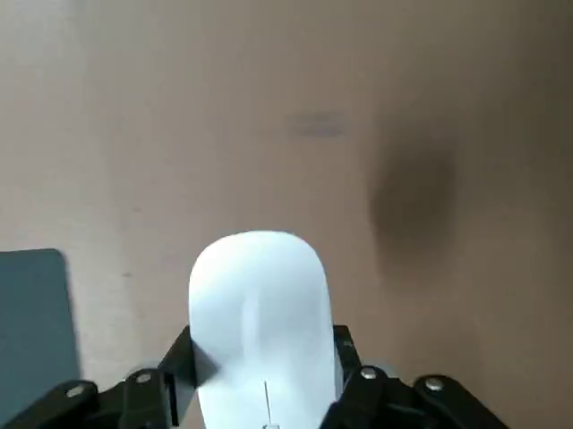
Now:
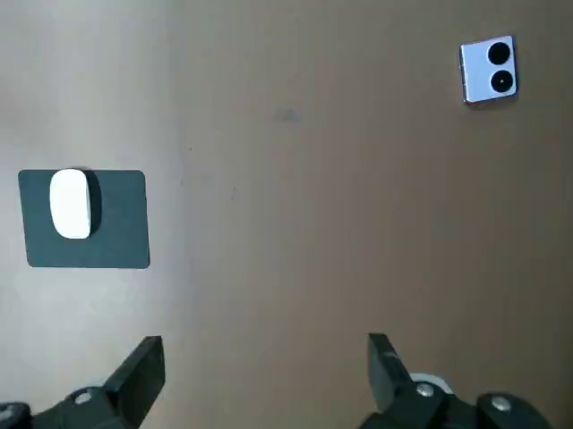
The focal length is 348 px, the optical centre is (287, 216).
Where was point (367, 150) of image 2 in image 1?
[476, 178]
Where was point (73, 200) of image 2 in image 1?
out of view
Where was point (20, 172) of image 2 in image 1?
out of view
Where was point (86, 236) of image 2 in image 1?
out of view
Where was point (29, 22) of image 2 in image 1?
out of view
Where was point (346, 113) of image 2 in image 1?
[426, 110]
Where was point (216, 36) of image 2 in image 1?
out of view
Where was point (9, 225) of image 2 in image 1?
out of view
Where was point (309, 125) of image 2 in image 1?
[354, 141]
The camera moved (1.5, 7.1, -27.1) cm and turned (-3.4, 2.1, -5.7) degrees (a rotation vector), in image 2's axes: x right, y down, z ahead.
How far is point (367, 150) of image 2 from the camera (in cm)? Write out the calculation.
Same point in image 1: (476, 178)
Lens distortion: small
Corrected for the turn = (476, 178) rotated by (3.4, -2.1, 5.7) degrees = (465, 176)
Shift in x = 465 − 367 = 98 px
Pixels from centre = 465 − 287 = 178 px
Depth = (focal length × move right − pixels from centre × move ahead) ÷ shift = (348 × 1.5 − 178 × (-27.1)) ÷ 98 = (522 − (-4823.8)) ÷ 98 = 5345.8 ÷ 98 = 54.5 cm
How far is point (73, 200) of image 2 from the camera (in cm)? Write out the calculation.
Same point in image 1: out of view, so can't triangulate
Depth ≈ 54.9 cm
